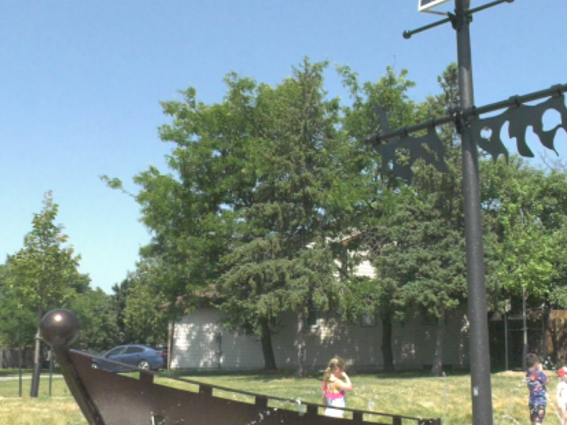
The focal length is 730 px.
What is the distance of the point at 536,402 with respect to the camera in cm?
1035

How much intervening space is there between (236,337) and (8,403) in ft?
77.7

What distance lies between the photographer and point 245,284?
27236 millimetres

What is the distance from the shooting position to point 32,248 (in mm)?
19180

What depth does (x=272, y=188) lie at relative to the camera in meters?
28.0

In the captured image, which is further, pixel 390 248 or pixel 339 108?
pixel 339 108

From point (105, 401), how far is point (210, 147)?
26.3m

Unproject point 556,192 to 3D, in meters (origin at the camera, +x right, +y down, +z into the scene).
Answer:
(11.63, -0.87, 30.18)

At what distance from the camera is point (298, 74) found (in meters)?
29.2

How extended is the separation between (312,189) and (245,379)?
24.0ft

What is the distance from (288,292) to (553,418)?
45.0 ft

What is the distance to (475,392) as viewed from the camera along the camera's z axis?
8.12m

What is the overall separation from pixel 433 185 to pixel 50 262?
1405cm

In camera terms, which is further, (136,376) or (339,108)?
(339,108)

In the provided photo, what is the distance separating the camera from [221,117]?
31373mm

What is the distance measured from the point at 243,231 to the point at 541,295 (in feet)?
39.1

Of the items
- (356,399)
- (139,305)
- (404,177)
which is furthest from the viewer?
(139,305)

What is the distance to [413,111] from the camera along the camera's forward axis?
32.7 metres

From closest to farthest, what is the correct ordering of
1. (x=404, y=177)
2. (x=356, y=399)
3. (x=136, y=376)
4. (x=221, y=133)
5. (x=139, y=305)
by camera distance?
(x=136, y=376) < (x=404, y=177) < (x=356, y=399) < (x=221, y=133) < (x=139, y=305)

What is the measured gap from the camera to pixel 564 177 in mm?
30123

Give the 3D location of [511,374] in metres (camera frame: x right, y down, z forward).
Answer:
(6.94, 4.96, 21.58)

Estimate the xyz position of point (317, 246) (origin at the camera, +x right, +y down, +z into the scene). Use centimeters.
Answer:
(130, 126, 2733)
